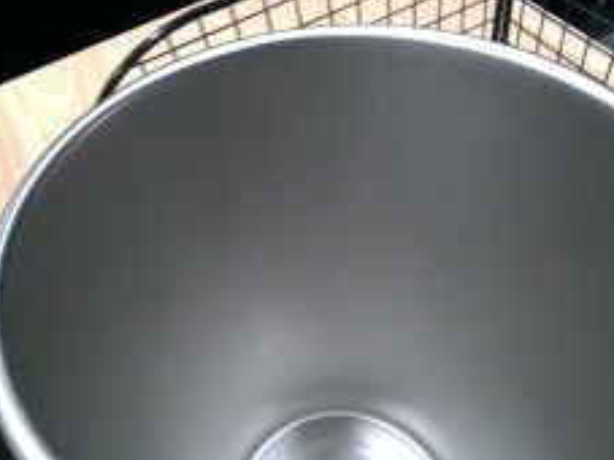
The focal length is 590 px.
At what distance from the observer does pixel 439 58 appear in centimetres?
7.8

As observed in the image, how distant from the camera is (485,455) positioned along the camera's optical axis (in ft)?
0.323

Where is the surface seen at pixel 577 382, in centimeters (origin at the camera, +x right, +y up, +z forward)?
(3.6, -2.1, 8.1)

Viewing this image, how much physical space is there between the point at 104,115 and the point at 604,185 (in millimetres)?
62

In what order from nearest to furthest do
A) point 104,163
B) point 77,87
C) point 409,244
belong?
1. point 104,163
2. point 409,244
3. point 77,87

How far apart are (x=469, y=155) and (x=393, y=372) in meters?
0.046

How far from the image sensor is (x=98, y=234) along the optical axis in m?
0.074

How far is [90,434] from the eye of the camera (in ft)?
0.225

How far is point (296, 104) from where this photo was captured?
0.083 m

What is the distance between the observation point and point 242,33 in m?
0.477

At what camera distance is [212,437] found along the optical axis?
97mm

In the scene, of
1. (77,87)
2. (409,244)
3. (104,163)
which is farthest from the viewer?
(77,87)

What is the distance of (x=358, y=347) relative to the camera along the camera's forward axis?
109 millimetres

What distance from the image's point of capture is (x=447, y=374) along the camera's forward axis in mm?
102

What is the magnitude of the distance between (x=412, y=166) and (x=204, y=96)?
0.103ft

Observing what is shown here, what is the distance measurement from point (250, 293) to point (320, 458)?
3.6 centimetres

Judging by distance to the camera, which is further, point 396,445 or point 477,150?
point 396,445

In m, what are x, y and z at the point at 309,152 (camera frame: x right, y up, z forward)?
(0.000, 0.011, 0.087)

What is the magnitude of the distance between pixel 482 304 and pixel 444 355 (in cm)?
1.3

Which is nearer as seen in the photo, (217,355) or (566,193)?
(566,193)

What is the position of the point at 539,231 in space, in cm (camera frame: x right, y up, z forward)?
(3.1, 0.0, 8.1)
